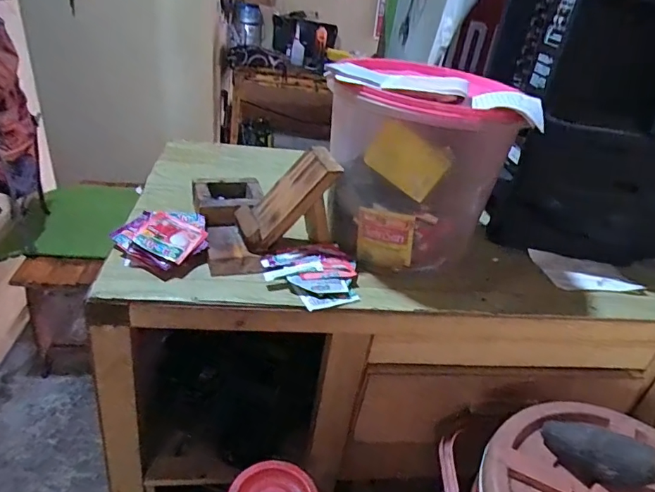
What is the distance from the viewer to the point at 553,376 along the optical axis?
0.678m

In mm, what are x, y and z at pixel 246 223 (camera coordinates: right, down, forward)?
(-110, -31, 643)

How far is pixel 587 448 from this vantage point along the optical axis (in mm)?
511

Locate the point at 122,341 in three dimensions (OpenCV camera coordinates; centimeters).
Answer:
(-24.6, 11.4, 57.0)

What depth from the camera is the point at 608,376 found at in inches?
27.32

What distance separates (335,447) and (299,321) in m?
0.248

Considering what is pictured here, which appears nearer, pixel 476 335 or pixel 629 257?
pixel 476 335

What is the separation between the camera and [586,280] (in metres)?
0.706

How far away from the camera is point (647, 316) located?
640 millimetres

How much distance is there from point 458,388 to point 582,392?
198 mm

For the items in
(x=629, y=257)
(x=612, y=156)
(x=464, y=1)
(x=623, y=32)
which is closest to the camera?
(x=623, y=32)

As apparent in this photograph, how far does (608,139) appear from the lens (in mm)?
655

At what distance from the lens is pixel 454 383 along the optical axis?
2.150ft

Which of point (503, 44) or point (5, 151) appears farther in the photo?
point (5, 151)

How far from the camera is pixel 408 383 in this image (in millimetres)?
652

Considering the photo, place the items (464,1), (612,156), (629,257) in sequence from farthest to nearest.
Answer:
(464,1) → (629,257) → (612,156)

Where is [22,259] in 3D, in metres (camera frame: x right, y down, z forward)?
(-0.953, 0.041, 1.487)

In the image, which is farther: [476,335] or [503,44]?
[503,44]

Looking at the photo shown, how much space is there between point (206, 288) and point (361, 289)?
194 mm

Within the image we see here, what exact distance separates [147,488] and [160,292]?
351 mm

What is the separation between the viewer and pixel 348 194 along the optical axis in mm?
638

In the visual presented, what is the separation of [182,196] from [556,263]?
60.3cm

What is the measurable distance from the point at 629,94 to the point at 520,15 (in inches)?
8.61
